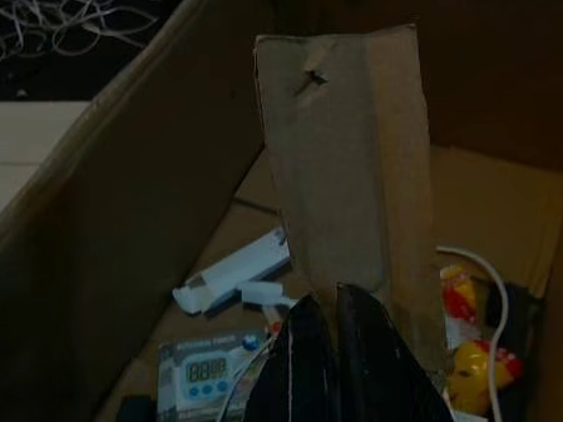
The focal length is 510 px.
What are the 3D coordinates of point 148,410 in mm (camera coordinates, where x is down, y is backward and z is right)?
(135, -343, -90)

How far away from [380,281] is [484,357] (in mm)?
214

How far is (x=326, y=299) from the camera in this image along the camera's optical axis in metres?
0.116

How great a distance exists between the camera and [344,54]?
0.390 ft

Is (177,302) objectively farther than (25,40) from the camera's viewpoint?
No

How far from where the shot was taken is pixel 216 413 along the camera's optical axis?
13.21 inches

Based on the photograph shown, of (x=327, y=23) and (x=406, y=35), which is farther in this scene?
(x=327, y=23)

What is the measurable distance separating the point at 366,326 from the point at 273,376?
0.021 m

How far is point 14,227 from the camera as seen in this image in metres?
0.260

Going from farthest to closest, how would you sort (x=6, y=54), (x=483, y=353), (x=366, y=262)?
(x=6, y=54)
(x=483, y=353)
(x=366, y=262)

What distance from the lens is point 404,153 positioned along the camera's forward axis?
0.118 metres

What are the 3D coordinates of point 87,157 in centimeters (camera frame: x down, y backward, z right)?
(-3.0, -29.1, -10.9)

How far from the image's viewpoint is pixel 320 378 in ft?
0.246

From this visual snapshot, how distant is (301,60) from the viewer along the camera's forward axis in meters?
0.121

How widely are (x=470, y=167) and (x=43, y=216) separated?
0.348 m

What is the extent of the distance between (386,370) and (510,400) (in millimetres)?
262

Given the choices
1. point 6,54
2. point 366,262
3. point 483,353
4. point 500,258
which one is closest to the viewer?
point 366,262

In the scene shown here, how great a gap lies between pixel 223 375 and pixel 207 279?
0.256 feet

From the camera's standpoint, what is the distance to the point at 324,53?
12.0cm

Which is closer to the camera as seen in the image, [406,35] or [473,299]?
[406,35]

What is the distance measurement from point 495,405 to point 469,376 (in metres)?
0.021

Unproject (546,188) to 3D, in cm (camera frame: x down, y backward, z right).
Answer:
(-1.9, -43.1, 22.5)

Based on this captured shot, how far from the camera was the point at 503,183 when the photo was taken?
0.439 m
